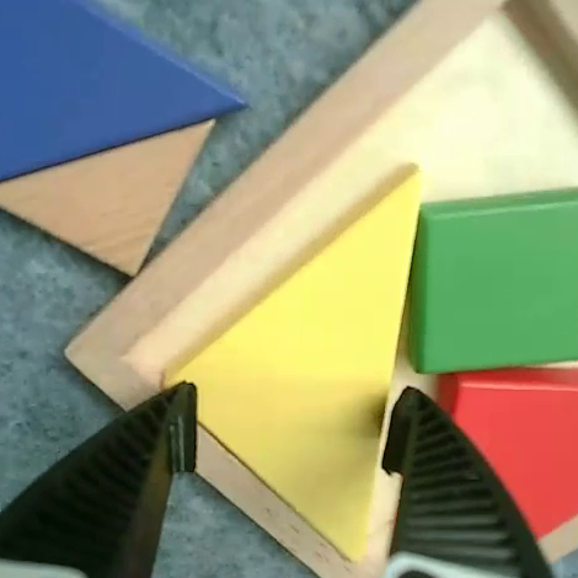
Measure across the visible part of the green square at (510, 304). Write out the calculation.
Real span: about 3.5 cm
Edge pixels: (501, 196), (516, 365)
Span in the image = sqrt((516 - 501)^2 + (365 - 196)^2) = 170 px
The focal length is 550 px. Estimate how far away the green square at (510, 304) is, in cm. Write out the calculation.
Depth = focal length * real span / span in the image = 550 * 3.5 / 170 = 11.3 cm
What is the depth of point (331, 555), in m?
0.138
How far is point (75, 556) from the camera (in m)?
0.078
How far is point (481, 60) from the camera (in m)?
0.104
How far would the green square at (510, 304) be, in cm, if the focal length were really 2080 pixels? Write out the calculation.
Depth = focal length * real span / span in the image = 2080 * 3.5 / 170 = 42.8 cm
